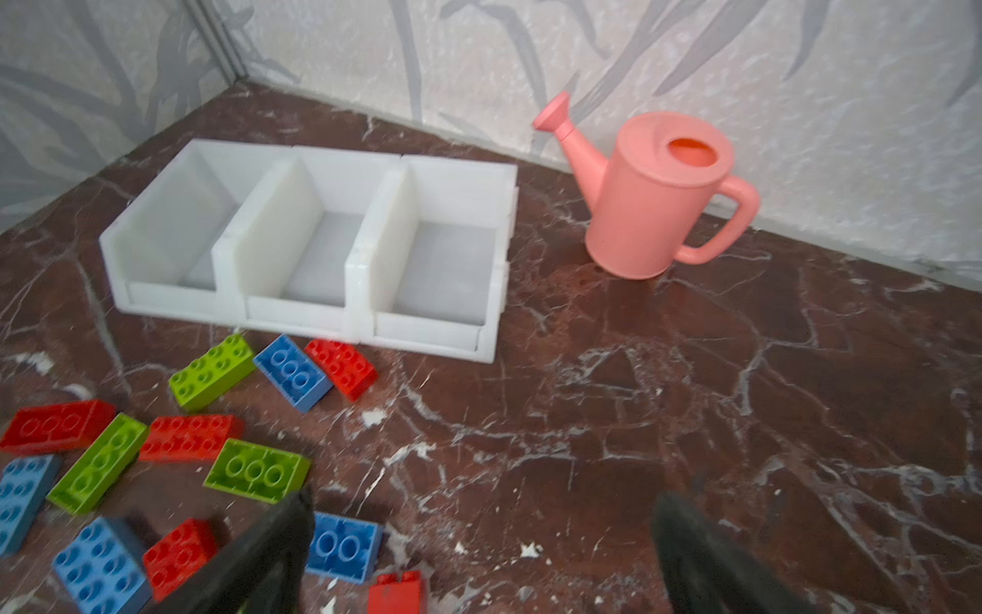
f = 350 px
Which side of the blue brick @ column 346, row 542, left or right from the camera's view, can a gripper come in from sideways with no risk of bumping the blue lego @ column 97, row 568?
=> right
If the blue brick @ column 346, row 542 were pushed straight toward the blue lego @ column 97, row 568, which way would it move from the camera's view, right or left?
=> left
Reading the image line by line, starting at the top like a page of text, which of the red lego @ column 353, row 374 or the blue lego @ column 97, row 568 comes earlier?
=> the red lego
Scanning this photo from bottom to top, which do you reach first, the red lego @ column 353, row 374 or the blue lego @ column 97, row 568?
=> the blue lego
